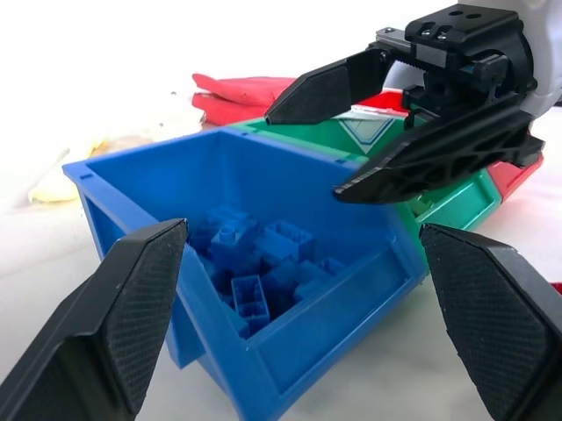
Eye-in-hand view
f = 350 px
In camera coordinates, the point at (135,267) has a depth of 3 inches.
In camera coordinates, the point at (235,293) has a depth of 7 inches.
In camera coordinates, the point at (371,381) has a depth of 6 inches.
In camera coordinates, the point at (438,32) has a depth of 6 inches.
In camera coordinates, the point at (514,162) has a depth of 5 inches.
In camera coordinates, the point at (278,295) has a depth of 8 inches.
